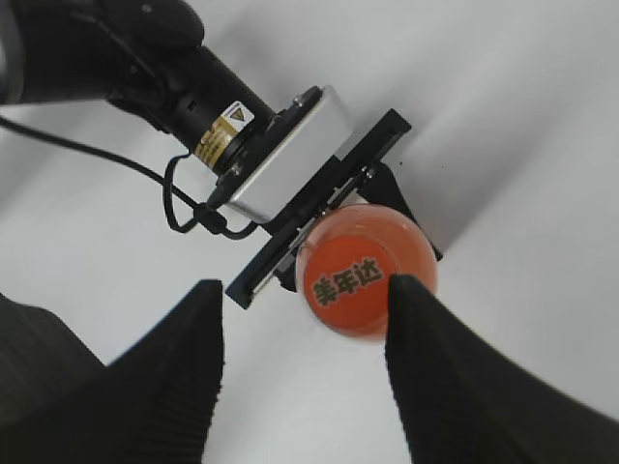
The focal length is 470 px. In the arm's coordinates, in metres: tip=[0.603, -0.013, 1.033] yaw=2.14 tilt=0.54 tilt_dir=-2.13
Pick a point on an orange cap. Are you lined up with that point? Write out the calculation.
Orange cap: pixel (343, 280)
Going straight down, the gripper lands at: (340, 294)
Offset right in the picture ~ 0.001 m
Offset up in the picture ~ 0.004 m
Picture right, in the arm's axes = (cos(yaw), sin(yaw)) = (cos(2.14), sin(2.14)) = (-0.539, 0.842)
Picture up, in the arm's axes = (-sin(yaw), cos(yaw)) = (-0.842, -0.539)
Move = offset right * picture right + offset up * picture up = 0.001 * (-0.539, 0.842) + 0.004 * (-0.842, -0.539) = (-0.004, -0.001) m
New position = tip + move = (0.603, -0.013) + (-0.004, -0.001) = (0.599, -0.014) m
Length of the move = sqrt((-0.004)**2 + (-0.001)**2) = 0.004 m
Lined up (within 0.02 m)? 0.004 < 0.02, so yes
